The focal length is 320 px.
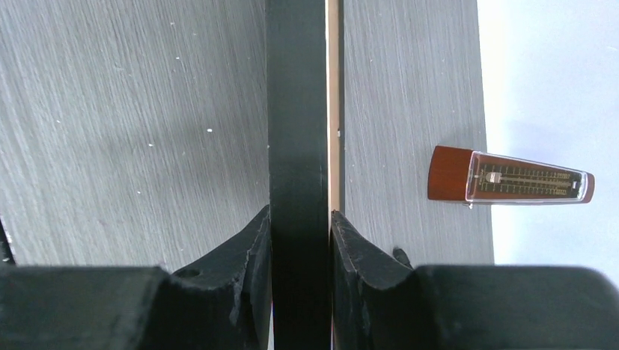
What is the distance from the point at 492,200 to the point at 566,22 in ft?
0.993

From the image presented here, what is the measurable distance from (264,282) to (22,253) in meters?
0.309

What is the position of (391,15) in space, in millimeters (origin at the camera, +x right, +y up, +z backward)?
(122, 237, -479)

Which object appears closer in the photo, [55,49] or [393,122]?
[55,49]

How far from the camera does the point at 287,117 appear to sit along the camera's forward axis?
4.33 inches

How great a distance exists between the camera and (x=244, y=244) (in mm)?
96

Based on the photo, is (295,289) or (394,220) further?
(394,220)

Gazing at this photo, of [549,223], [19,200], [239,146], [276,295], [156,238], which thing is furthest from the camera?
[549,223]

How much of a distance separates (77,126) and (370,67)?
14.31 inches

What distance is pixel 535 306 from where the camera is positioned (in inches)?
1.24

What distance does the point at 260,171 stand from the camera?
390 millimetres

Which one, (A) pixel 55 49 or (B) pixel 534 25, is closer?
(A) pixel 55 49

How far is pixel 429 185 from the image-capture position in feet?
1.776

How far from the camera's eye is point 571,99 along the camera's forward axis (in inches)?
20.19

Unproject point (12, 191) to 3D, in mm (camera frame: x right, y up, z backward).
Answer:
(-259, -15, -278)

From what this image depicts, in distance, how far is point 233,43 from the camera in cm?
36.4

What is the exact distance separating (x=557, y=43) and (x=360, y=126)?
35.6 cm

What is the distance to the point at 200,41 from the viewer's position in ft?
1.137

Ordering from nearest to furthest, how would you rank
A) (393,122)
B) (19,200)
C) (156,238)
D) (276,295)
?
1. (276,295)
2. (19,200)
3. (156,238)
4. (393,122)

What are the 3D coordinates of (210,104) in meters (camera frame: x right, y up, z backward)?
(-0.109, 0.078, -0.356)

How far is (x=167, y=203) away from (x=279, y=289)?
0.268 metres

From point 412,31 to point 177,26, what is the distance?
34.9 centimetres

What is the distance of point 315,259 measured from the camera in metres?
0.113
